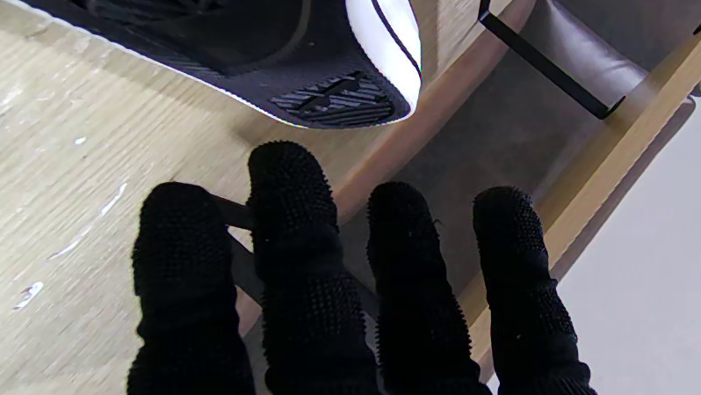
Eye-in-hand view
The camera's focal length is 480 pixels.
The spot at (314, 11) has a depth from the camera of 0.12 m.
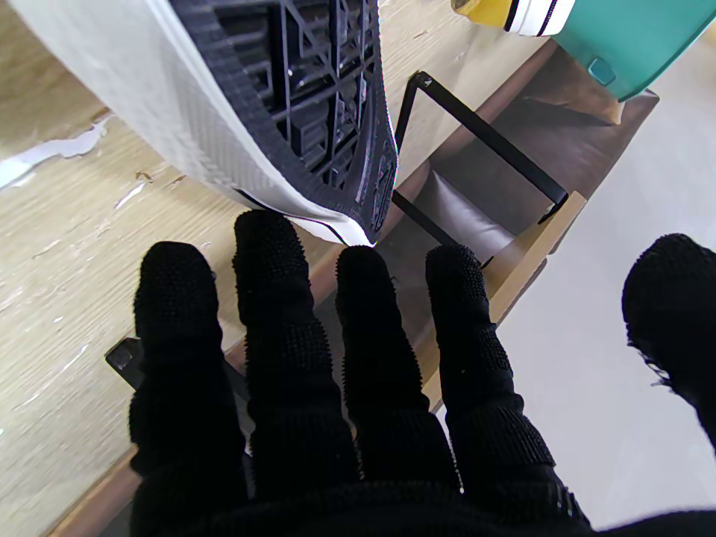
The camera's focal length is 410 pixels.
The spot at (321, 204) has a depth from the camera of 0.11 m.
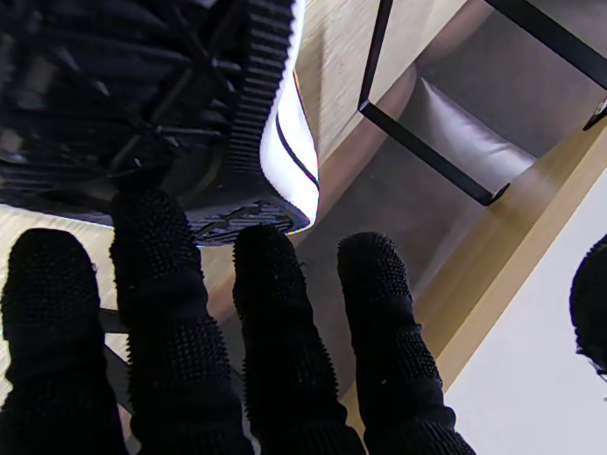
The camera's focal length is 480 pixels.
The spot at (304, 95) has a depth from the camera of 0.31 m.
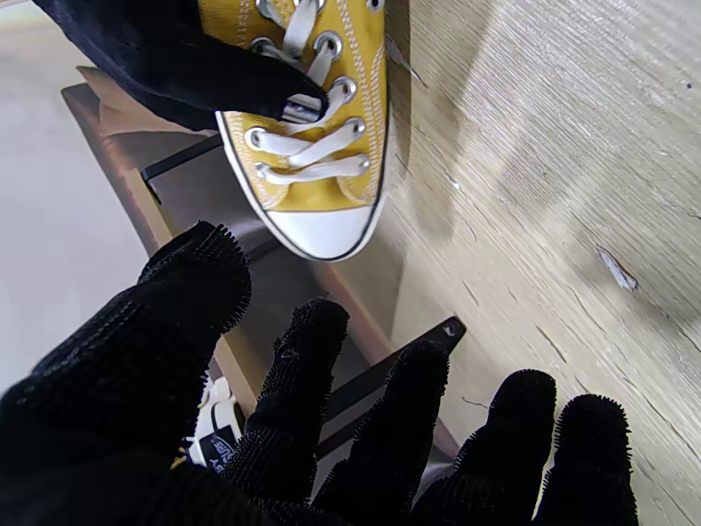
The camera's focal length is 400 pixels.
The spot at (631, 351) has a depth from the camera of 0.16 m.
